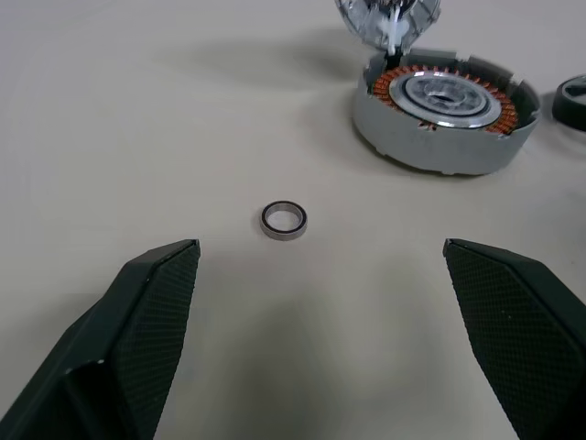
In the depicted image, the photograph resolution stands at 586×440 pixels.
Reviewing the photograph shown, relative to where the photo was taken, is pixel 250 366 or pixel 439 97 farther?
pixel 439 97

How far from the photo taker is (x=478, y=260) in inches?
3.37

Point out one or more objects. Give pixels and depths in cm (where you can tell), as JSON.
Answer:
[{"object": "housing", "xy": [444, 109], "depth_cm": 17.6}, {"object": "small metal ring", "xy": [283, 220]}]

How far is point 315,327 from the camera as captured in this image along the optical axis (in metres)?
0.118

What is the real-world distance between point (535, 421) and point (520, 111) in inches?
6.78

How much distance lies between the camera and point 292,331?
0.381 feet

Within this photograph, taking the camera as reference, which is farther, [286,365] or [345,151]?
[345,151]

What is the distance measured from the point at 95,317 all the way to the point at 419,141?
0.499 feet

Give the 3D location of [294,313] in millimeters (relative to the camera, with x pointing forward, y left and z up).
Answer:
(121, 0, -31)

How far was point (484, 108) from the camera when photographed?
0.181 m

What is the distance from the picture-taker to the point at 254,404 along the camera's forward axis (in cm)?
9.9

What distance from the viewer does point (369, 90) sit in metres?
0.202

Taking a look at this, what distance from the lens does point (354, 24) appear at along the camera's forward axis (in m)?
0.194

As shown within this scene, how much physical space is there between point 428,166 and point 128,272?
5.92 inches

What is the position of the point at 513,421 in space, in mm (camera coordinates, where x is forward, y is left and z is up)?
(72, -45, -40)

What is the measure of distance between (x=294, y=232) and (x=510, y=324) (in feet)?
0.279

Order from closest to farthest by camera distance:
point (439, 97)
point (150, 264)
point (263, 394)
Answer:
point (150, 264)
point (263, 394)
point (439, 97)

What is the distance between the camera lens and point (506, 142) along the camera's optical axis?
16.7 centimetres
